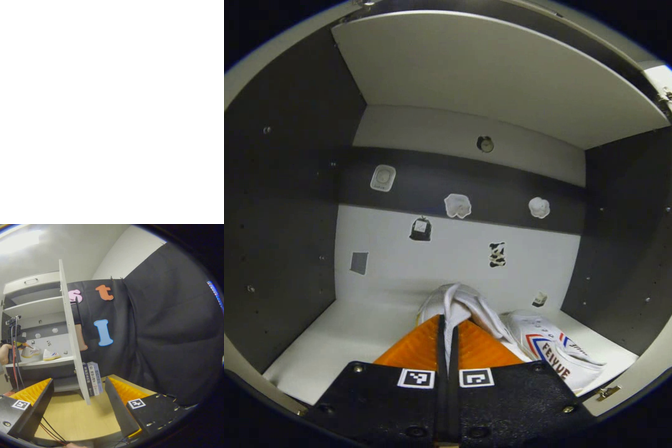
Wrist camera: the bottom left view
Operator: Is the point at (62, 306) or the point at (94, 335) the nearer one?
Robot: The point at (62, 306).
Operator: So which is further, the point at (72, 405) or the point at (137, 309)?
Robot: The point at (137, 309).
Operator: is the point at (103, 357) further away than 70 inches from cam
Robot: No.
